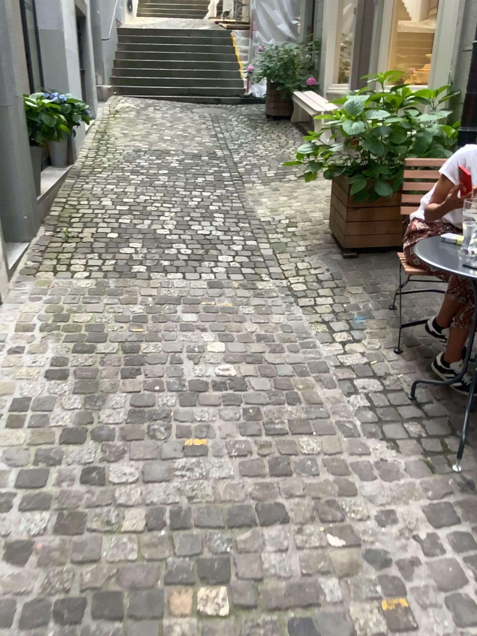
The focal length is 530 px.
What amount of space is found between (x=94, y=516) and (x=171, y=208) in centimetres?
327

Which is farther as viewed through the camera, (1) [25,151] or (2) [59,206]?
(2) [59,206]

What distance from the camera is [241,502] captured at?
71.2 inches

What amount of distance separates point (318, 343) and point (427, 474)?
37.5 inches

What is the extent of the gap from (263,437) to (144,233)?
94.3 inches

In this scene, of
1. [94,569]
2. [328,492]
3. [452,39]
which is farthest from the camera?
[452,39]

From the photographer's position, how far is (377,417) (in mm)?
2266

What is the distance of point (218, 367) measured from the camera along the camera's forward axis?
252cm

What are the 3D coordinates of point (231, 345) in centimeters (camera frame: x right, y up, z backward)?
(-3, -18, -270)

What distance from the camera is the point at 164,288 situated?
3.26 metres

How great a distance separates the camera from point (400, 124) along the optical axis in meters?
3.33

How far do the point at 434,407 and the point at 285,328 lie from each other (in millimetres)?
896

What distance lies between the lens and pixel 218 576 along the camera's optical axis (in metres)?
1.55

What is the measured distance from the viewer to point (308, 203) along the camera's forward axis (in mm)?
4793

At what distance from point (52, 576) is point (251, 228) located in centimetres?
315

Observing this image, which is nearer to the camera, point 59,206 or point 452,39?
point 452,39

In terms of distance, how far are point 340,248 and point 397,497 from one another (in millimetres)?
2164

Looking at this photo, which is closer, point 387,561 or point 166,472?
point 387,561

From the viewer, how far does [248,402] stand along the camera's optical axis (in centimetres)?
230

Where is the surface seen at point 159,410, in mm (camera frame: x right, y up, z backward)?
(-330, -415, -2213)

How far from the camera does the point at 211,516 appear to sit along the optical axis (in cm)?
174

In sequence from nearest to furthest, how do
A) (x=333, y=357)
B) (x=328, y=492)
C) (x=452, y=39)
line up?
(x=328, y=492)
(x=333, y=357)
(x=452, y=39)

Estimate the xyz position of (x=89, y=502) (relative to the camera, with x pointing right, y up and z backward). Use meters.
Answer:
(-0.49, -0.63, -1.75)
